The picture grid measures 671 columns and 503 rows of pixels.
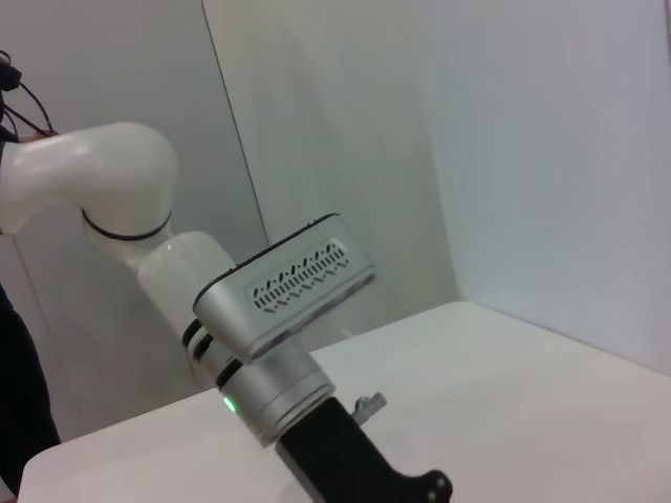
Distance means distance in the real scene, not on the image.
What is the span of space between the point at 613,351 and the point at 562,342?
6.5 cm

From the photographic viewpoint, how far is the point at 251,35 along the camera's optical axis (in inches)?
68.02

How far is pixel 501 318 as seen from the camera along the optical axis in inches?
31.54

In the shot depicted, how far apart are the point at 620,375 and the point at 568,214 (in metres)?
0.165

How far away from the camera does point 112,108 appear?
6.135 ft

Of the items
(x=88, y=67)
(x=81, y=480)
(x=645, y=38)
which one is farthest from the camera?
(x=88, y=67)

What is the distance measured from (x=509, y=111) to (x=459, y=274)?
0.268m

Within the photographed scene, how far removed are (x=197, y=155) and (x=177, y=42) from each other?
13.16 inches

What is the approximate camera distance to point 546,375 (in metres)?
0.644

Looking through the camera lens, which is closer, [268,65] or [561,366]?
[561,366]

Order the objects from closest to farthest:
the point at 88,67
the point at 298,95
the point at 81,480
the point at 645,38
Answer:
the point at 645,38 → the point at 81,480 → the point at 298,95 → the point at 88,67

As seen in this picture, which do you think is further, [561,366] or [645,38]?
[561,366]

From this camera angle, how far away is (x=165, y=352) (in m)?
1.987

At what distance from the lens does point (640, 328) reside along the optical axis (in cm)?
60.7

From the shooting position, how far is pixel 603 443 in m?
0.521

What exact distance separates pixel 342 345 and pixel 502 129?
1.099ft

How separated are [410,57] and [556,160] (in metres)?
0.518

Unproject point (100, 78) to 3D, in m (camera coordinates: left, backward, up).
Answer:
(0.698, -1.846, 0.507)

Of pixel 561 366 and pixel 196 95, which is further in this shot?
pixel 196 95

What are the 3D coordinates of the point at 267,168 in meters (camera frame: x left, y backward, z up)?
(0.226, -1.924, 0.259)

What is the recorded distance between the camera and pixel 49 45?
5.881 ft

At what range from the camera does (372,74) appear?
121.6 cm

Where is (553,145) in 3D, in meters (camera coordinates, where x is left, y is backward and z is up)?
(-0.211, -0.641, 0.109)
